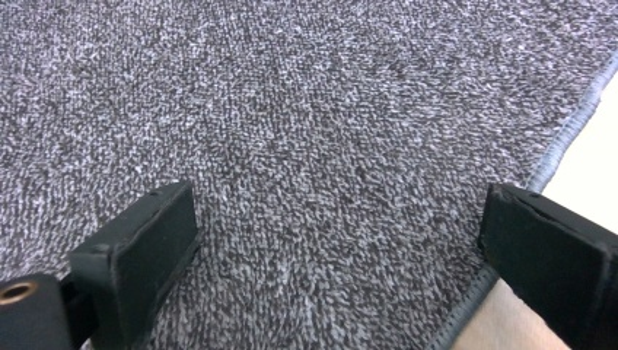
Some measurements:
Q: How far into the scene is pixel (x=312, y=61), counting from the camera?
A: Approx. 14.5 cm.
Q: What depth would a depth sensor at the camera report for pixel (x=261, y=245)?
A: Approx. 9.7 cm.
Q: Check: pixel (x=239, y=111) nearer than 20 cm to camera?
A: Yes.
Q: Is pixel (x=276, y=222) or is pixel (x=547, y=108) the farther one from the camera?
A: Pixel (x=547, y=108).
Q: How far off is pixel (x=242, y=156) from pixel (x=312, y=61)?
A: Approx. 6.2 cm.
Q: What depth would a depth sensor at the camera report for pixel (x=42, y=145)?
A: Approx. 11.6 cm.
